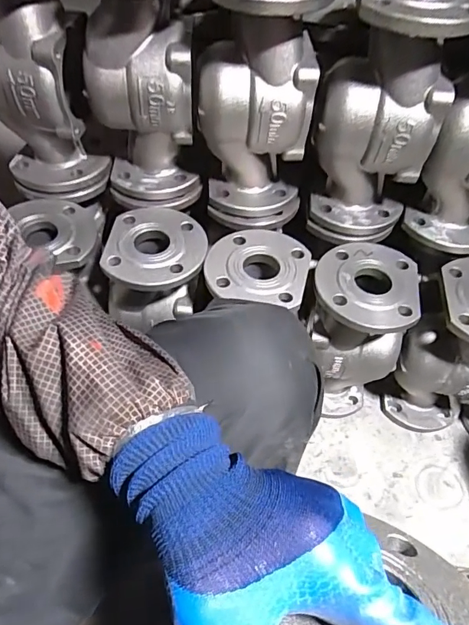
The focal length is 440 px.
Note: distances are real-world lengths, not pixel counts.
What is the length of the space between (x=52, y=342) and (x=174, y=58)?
0.465 metres

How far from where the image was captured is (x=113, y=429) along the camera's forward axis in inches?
8.43

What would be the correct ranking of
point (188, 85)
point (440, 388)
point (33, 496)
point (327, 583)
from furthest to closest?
point (440, 388), point (188, 85), point (33, 496), point (327, 583)

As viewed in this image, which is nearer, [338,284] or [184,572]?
[184,572]

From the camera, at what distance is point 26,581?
29.5cm

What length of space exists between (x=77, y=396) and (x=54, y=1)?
56.5cm

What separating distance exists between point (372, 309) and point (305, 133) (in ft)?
0.819

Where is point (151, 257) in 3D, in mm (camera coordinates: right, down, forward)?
(-116, -73, 631)

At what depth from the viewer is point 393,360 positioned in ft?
2.259

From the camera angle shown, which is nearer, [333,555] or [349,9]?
[333,555]

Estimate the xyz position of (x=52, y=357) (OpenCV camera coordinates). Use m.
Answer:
(-0.098, 0.025, 0.235)

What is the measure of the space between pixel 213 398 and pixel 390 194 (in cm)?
54.7

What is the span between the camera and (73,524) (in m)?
0.282

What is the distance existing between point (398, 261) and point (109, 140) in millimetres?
508

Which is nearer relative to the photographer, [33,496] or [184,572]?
[184,572]

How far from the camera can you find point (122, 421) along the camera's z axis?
0.212 metres

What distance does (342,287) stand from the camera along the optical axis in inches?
24.44

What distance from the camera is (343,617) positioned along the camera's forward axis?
0.557 ft

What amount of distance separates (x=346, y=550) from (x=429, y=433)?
682 millimetres

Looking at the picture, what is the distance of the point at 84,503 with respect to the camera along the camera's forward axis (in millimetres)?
279

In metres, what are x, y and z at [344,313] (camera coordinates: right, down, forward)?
(0.147, 0.005, 0.596)

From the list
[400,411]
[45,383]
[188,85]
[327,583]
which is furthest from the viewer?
[400,411]

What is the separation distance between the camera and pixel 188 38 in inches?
23.56
